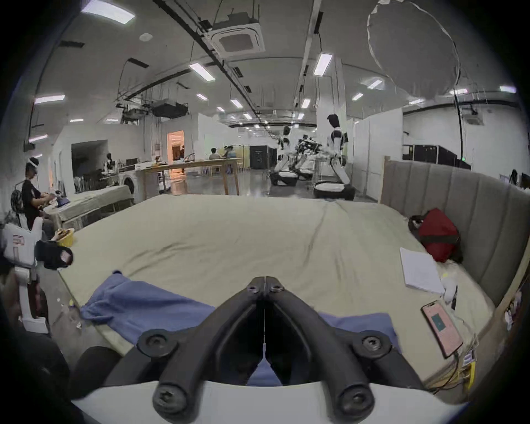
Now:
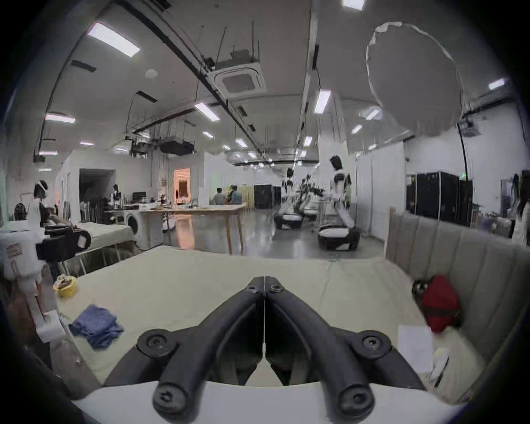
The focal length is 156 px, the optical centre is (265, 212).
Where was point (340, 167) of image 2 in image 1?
[338, 126]
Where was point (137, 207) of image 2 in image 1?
[133, 167]
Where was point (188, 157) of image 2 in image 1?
[182, 120]
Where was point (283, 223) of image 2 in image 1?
[279, 179]
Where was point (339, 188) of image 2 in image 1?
[335, 144]
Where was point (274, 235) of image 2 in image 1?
[270, 190]
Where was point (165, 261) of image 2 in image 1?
[163, 204]
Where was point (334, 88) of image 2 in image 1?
[336, 53]
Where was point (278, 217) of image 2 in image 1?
[273, 173]
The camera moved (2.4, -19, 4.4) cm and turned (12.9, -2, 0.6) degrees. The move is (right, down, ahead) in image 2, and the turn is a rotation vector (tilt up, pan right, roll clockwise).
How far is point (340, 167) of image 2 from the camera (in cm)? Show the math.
Match in image 1: (338, 126)
Lens distortion: too large to triangulate
Depth ≈ 234.2 cm
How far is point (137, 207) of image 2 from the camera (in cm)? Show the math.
Match in image 1: (133, 167)
Lens distortion: too large to triangulate
Depth ≈ 221.6 cm
